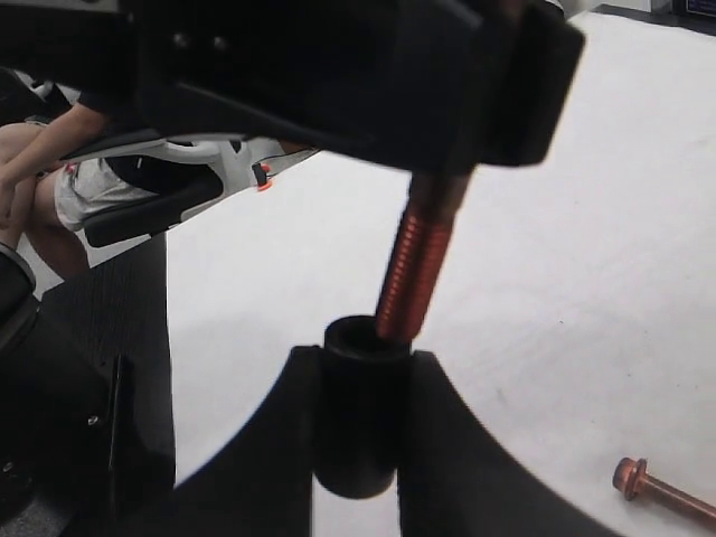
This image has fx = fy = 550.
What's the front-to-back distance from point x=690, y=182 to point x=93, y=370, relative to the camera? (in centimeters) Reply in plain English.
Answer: Relative to point x=690, y=182, point x=93, y=370 is further back by 6.1 centimeters.
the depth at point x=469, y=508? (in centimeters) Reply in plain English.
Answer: By my estimate, point x=469, y=508 is 7.1 centimeters from the camera.
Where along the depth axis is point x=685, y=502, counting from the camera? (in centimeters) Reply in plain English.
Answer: Seen from the camera, point x=685, y=502 lies at a depth of 23.7 centimeters.
